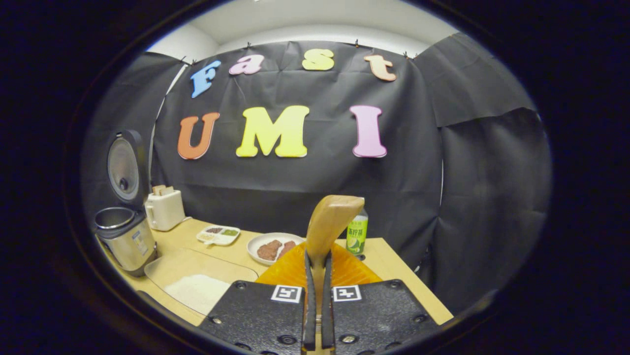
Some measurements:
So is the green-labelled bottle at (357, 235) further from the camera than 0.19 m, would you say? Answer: yes
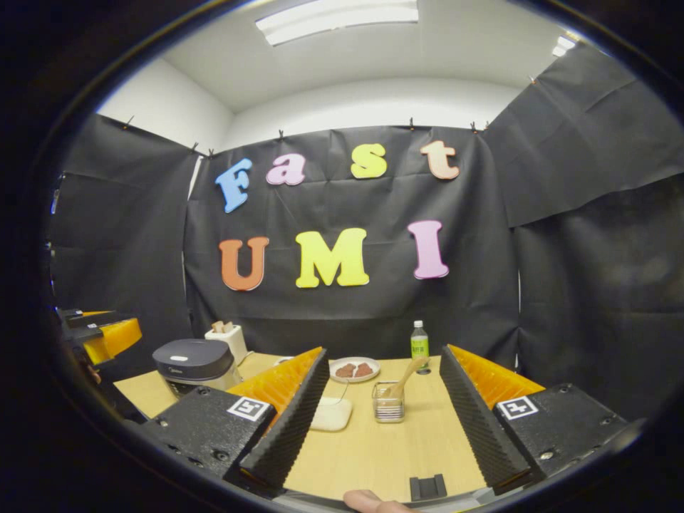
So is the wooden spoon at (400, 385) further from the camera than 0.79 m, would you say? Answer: no
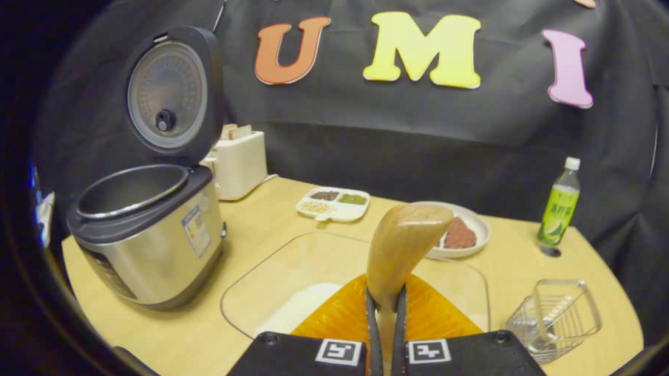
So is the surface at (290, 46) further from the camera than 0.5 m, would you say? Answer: yes
